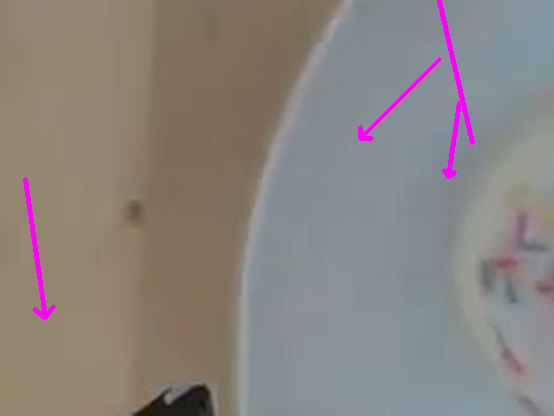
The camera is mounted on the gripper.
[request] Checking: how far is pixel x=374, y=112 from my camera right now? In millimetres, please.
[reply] 131 mm
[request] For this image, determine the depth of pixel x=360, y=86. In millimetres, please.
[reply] 129 mm
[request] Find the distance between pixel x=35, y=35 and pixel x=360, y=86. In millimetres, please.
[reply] 60 mm
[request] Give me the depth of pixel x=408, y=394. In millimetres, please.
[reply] 147 mm
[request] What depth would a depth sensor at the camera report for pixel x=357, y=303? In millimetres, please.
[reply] 142 mm
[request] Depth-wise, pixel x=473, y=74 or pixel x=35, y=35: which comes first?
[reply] pixel x=473, y=74
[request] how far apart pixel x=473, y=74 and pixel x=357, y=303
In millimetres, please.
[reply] 39 mm
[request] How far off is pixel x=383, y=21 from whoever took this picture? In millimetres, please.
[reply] 125 mm
